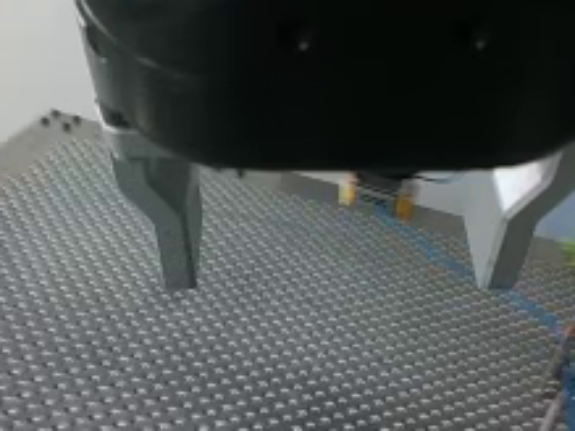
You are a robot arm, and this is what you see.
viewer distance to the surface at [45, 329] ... 69.5 centimeters
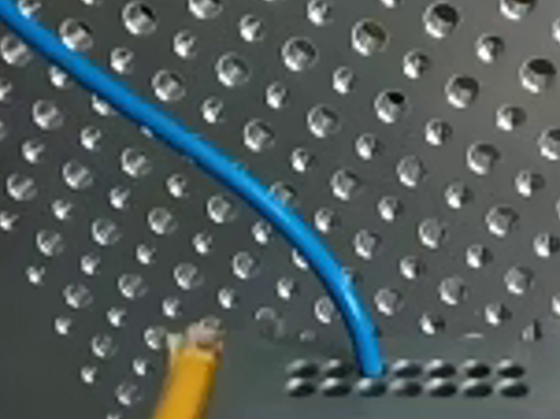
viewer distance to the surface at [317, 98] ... 30.3 centimeters
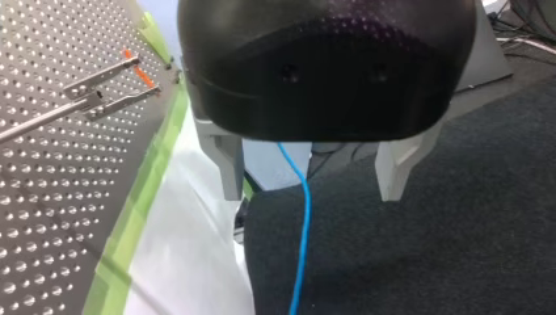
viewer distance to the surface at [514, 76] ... 114.9 centimeters
